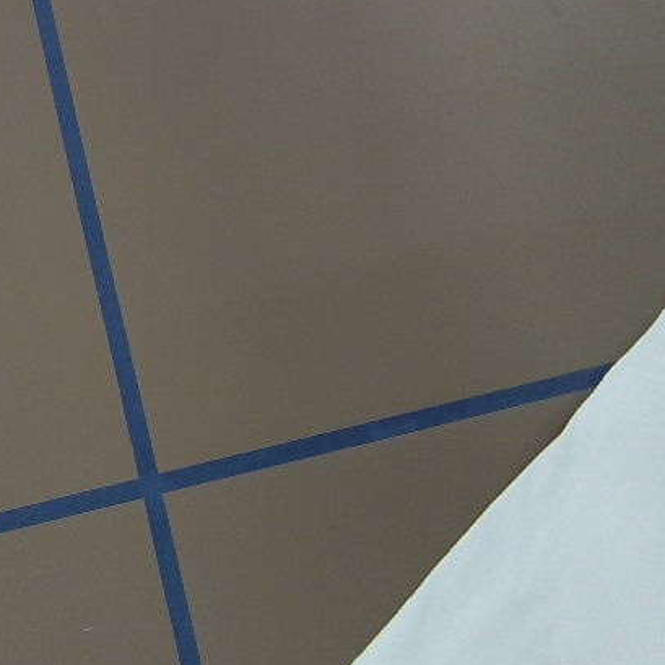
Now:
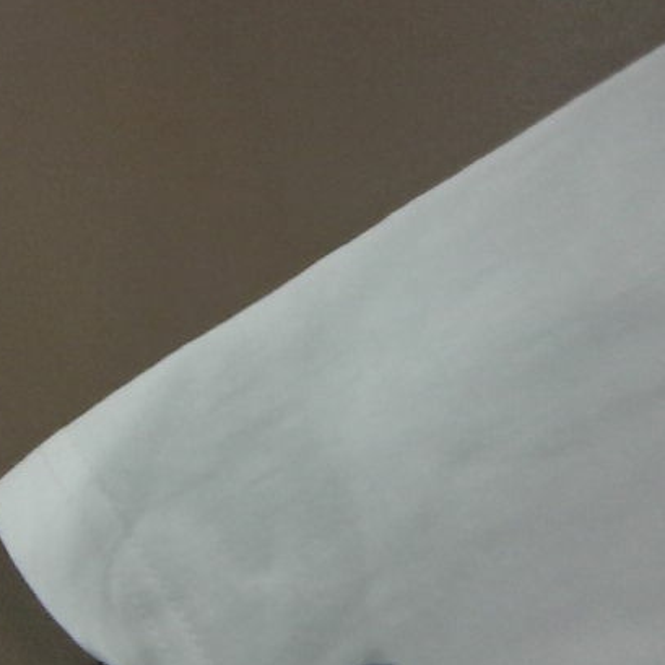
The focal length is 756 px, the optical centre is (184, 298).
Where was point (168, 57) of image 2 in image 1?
[310, 544]
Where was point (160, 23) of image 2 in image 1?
[302, 529]
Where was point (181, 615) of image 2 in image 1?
out of view
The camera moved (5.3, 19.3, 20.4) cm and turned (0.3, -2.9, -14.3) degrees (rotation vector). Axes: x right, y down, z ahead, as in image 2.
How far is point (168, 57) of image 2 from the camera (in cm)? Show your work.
Match in image 1: (310, 544)
Lens distortion: small
Without the rotation = (310, 544) rotated by (-0.3, 2.9, 14.3) degrees = (283, 579)
Disparity in y = 579 - 57 = 522 px
Pixels from centre = 579 - 298 = 281 px
Depth = (focal length · move down - pixels from centre · move ahead) / disparity = (756 · 19.3 - 281 · 20.4) / 522 = (14590.8 - 5732.4) / 522 = 8858.4 / 522 = 17.0 cm
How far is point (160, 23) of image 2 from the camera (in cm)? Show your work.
Match in image 1: (302, 529)
Lens distortion: small
Without the rotation = (302, 529) rotated by (-0.3, 2.9, 14.3) degrees = (279, 562)
Disparity in y = 562 - 23 = 539 px
Pixels from centre = 562 - 298 = 264 px
Depth = (focal length · move down - pixels from centre · move ahead) / disparity = (756 · 19.3 - 264 · 20.4) / 539 = (14590.8 - 5385.6) / 539 = 9205.2 / 539 = 17.1 cm
